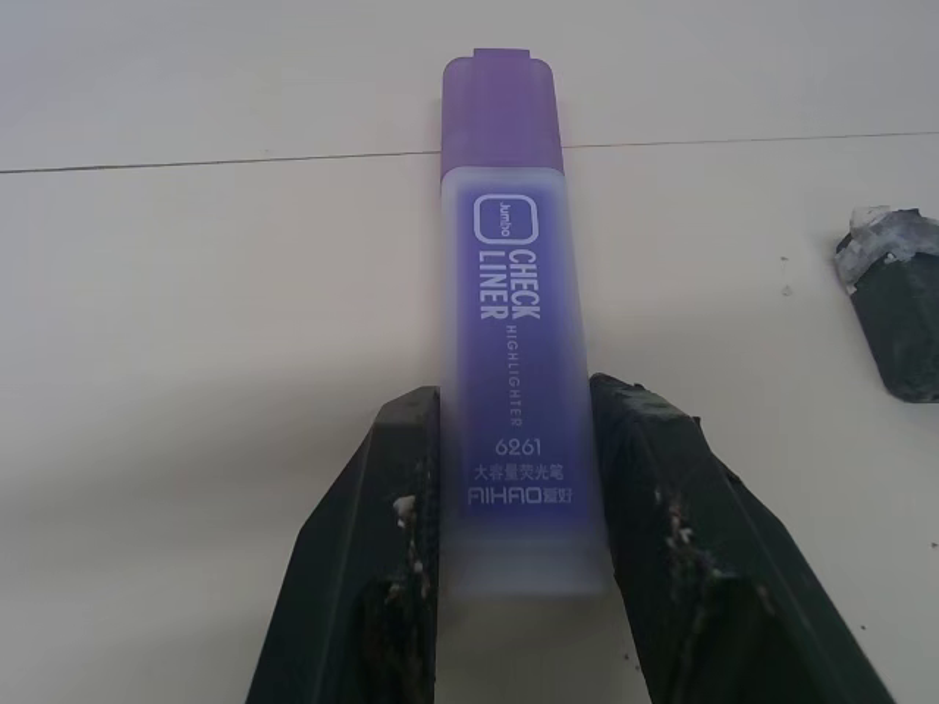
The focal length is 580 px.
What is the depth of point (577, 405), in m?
0.089
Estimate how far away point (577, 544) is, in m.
0.081
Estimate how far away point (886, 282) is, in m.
0.119
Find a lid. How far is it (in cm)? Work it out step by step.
Location: (501, 109)
Opposite edges: (442, 112), (555, 108)
Size in pixels = √((555 - 442)² + (112 - 108)²) = 113 px
Real size ≈ 2.4 cm
Distance from the camera = focal length · real size / size in pixels = 580 · 2.4 / 113 = 12.3 cm
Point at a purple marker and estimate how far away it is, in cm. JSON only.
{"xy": [523, 519], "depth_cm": 8.2}
